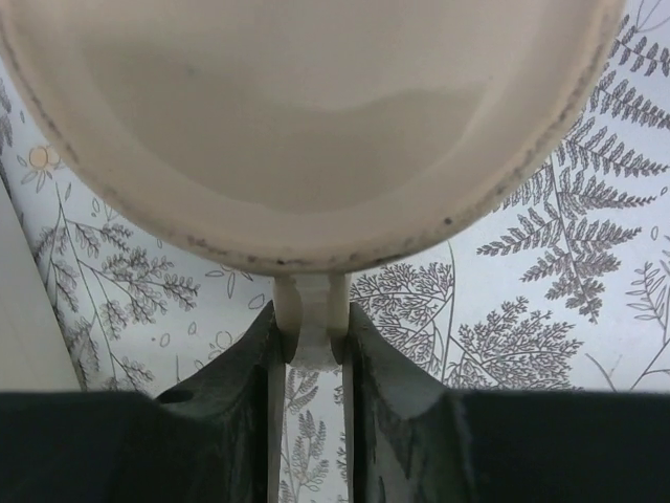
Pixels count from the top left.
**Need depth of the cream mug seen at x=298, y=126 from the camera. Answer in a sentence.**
The estimated depth of the cream mug seen at x=298, y=126 from the camera is 9.4 cm.

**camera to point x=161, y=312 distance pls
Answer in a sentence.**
The z-distance from the camera to point x=161, y=312 is 20.9 cm.

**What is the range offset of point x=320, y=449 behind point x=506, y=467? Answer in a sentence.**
From the viewpoint, point x=320, y=449 is farther than point x=506, y=467 by approximately 17.1 cm.

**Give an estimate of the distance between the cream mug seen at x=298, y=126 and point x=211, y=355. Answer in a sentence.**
The straight-line distance between the cream mug seen at x=298, y=126 and point x=211, y=355 is 14.4 cm.

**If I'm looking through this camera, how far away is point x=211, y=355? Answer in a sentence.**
Point x=211, y=355 has a depth from the camera of 20.7 cm.

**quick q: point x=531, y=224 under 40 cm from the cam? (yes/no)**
yes

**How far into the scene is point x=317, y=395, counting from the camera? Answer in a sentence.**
Point x=317, y=395 has a depth from the camera of 20.2 cm.

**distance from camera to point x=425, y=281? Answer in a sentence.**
By my estimate, point x=425, y=281 is 19.3 cm from the camera.

